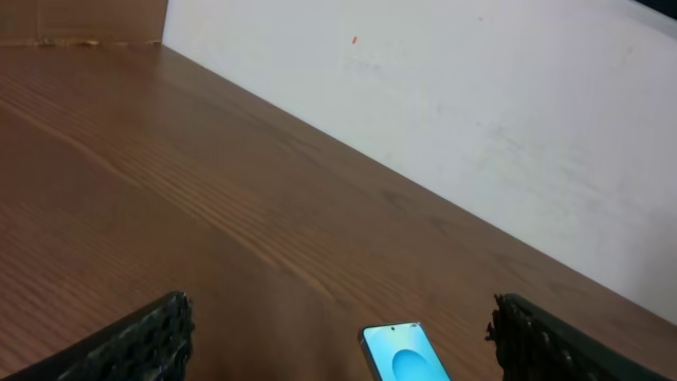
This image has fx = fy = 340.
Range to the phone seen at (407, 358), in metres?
0.294 metres
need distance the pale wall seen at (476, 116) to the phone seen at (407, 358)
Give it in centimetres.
41.2 centimetres
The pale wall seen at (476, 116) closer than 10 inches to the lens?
nope
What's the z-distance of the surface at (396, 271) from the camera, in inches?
15.6 inches
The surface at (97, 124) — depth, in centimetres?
38.9 centimetres
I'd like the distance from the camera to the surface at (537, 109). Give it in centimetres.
53.3 centimetres
